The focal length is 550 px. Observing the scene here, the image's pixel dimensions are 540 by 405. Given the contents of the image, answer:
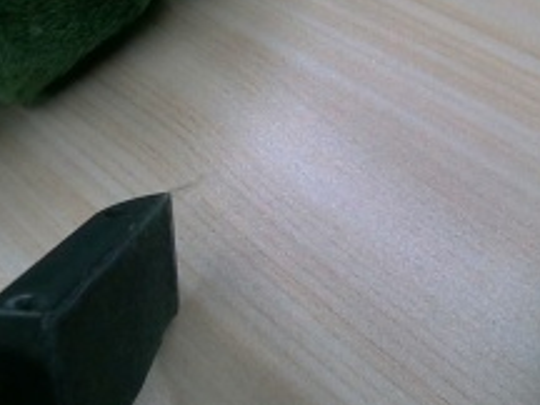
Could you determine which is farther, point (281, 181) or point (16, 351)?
point (281, 181)

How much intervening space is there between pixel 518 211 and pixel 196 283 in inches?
2.61

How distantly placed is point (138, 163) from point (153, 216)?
4.3 cm

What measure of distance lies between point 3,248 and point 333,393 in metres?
0.072

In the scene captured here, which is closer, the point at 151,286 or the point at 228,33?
the point at 151,286

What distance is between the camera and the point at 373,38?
0.131 metres

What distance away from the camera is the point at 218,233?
0.369 ft

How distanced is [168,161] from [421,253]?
0.057m

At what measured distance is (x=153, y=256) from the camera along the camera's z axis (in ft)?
0.270

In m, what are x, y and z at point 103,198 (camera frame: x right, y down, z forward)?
(-0.034, -0.001, 0.120)

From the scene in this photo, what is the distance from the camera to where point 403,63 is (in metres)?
0.126

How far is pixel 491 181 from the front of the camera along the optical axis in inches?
4.32

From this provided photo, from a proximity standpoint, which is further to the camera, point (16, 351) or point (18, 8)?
point (18, 8)

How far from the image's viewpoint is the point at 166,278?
8.7cm

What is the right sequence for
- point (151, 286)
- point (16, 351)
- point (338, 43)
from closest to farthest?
point (16, 351), point (151, 286), point (338, 43)

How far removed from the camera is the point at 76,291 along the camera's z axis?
65mm

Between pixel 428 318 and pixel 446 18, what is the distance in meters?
0.076

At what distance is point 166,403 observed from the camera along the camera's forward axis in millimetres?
99

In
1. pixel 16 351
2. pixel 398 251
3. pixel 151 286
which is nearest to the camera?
pixel 16 351

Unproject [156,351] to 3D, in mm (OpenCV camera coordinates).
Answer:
(-19, 25, 96)

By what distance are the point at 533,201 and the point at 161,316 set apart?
76 millimetres

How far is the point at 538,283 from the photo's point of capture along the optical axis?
0.099 meters

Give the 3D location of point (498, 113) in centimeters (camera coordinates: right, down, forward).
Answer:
(5.2, -2.0, 11.7)
